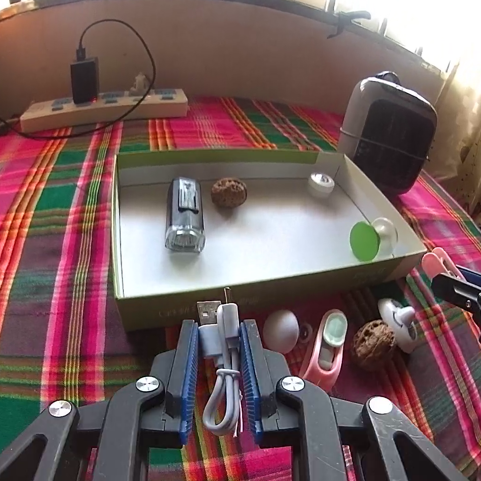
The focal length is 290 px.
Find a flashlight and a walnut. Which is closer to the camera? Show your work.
Flashlight: pixel (184, 213), depth: about 20.0 cm
Walnut: pixel (228, 192), depth: about 22.9 cm
Comparison: 20.0 < 22.9
Closer: flashlight
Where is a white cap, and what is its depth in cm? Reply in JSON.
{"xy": [321, 182], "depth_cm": 26.3}
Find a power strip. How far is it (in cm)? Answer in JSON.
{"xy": [106, 104], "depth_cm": 34.4}
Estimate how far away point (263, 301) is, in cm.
17.2
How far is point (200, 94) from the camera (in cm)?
47.2
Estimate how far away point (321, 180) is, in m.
0.266
